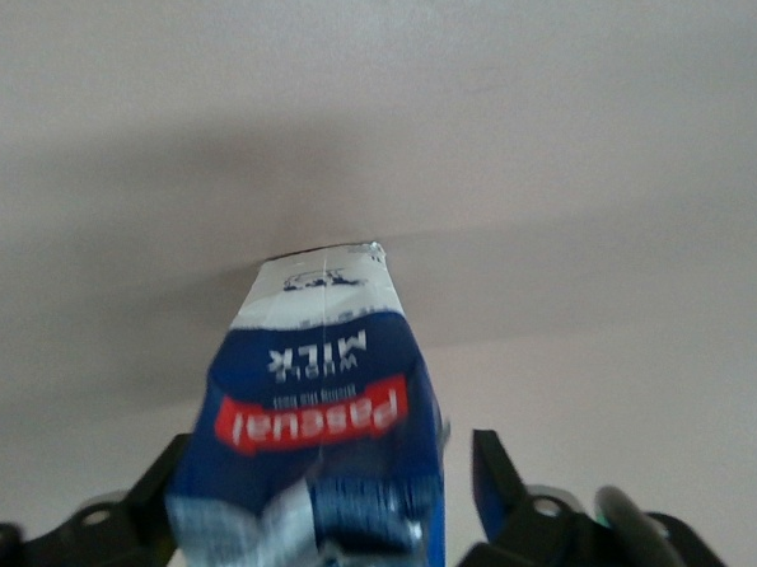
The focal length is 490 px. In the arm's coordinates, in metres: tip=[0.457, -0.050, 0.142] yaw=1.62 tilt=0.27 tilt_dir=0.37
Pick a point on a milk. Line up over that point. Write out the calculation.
Milk: at (322, 415)
Where the gripper would land: (327, 278)
Gap right in the picture ≈ -0.004 m
Gap up in the picture ≈ 0.019 m (measured in the arm's xy plane; from this camera angle, the point appears below the landing spot)
Picture right, in the arm's axes = (cos(yaw), sin(yaw)) = (cos(1.62), sin(1.62)) = (-0.049, 0.999)
Picture up, in the arm's axes = (-sin(yaw), cos(yaw)) = (-0.999, -0.049)
Move = gap right × picture right + gap up × picture up = -0.004 × (-0.049, 0.999) + 0.019 × (-0.999, -0.049) = (-0.019, -0.005) m
Target = tip + move = (0.457, -0.050) + (-0.019, -0.005) = (0.438, -0.055) m
Distance to move = √((-0.019)² + (-0.005)²) = 0.01965 m
Lined up to begin with (within 0.02 m)? 0.01965 < 0.02, so yes
